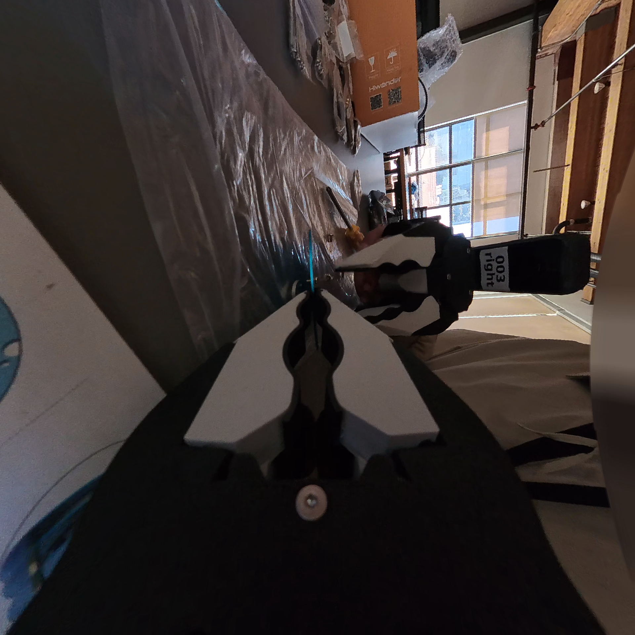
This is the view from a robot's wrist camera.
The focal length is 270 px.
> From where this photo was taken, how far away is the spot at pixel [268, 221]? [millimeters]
~154 millimeters.
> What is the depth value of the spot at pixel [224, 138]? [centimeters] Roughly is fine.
~12 centimeters.
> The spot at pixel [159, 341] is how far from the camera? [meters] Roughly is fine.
~0.09 meters.
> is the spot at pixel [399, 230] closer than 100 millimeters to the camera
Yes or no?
No.
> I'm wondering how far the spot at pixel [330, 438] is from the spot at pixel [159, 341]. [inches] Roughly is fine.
~6 inches.
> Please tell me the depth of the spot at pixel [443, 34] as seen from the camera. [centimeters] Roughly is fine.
~48 centimeters.
